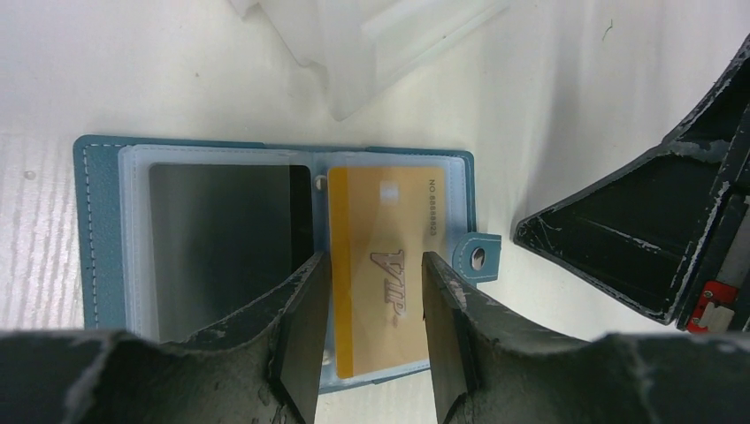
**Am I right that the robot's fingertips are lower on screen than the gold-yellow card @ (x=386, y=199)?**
yes

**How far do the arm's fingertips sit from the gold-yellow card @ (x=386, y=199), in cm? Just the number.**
2.6

